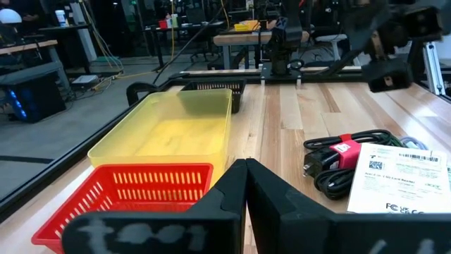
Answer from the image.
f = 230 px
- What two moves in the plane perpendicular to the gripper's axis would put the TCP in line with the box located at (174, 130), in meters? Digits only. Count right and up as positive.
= [-0.124, -0.114]
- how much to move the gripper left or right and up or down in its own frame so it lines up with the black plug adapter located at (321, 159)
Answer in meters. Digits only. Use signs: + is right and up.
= [0.117, -0.088]
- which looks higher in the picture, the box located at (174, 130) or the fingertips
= The box located at (174, 130)
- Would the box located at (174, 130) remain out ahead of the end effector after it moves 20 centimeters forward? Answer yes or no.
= Yes
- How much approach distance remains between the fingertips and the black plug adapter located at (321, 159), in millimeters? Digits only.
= 179
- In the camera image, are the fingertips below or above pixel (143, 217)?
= Above
